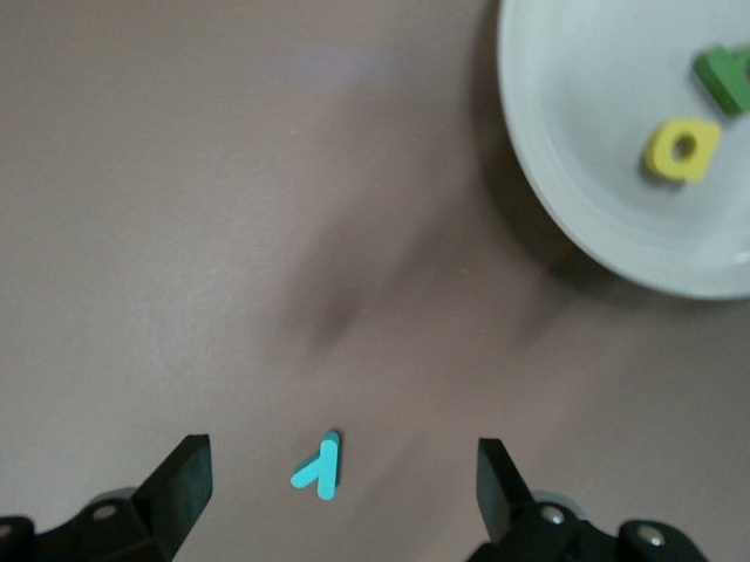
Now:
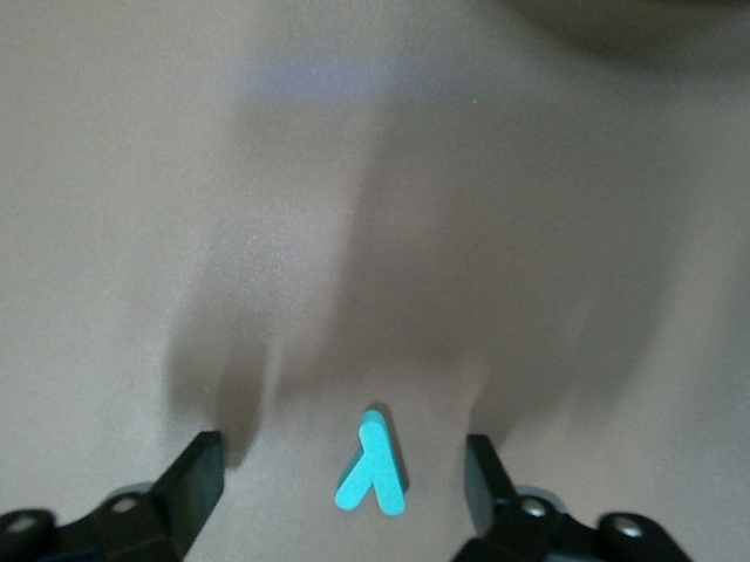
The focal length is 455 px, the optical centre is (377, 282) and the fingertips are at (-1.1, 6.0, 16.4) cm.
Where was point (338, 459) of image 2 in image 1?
[300, 454]
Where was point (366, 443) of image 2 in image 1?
[323, 451]
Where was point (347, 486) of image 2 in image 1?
[301, 474]
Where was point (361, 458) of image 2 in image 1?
[317, 459]
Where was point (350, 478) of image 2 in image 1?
[305, 469]
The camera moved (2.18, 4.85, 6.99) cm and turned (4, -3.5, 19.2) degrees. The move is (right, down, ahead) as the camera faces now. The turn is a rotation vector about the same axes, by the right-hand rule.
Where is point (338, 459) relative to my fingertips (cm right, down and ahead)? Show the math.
In image 1: (300, 454)
Lens distortion: small
Corrected for the turn = (300, 454) rotated by (-4, 3.5, -19.2) degrees = (393, 502)
Shift in x = 393 - 338 = 55 px
Pixels from centre = 393 - 377 = 16 px
Depth = (focal length · move right - pixels from centre · move ahead) / shift = (455 · 2.18 - 16 · 6.99) / 55 = (991.9 - 111.84) / 55 = 880.06 / 55 = 16.0 cm
Right of the camera = (x - centre x) · depth / focal length = (338 - 377) · 16.0 / 455 = -1.4 cm
Down from the camera = (y - centre y) · depth / focal length = (459 - 282) · 16.0 / 455 = 6.2 cm
From the fingertips = (right, down, depth) - fingertips = (-1.4, 6.2, 16.0) - (-1.1, 6.0, 16.4) = (-0.3, 0.2, -0.4) cm
Between the fingers? yes
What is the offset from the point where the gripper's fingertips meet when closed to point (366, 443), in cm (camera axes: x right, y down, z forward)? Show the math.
In image 1: (323, 451)
Lens distortion: small
Corrected for the turn = (323, 451) rotated by (-4, 3.5, -19.2) degrees = (415, 491)
Shift in x = 415 - 366 = 49 px
Pixels from centre = 415 - 377 = 38 px
Depth = (focal length · move right - pixels from centre · move ahead) / shift = (455 · 2.18 - 38 · 6.99) / 49 = (991.9 - 265.62) / 49 = 726.28 / 49 = 14.8 cm
Right of the camera = (x - centre x) · depth / focal length = (366 - 377) · 14.8 / 455 = -0.4 cm
Down from the camera = (y - centre y) · depth / focal length = (443 - 282) · 14.8 / 455 = 5.2 cm
From the fingertips = (right, down, depth) - fingertips = (-0.4, 5.2, 14.8) - (-1.1, 6.0, 16.4) = (0.7, -0.8, -1.6) cm
Between the fingers? yes
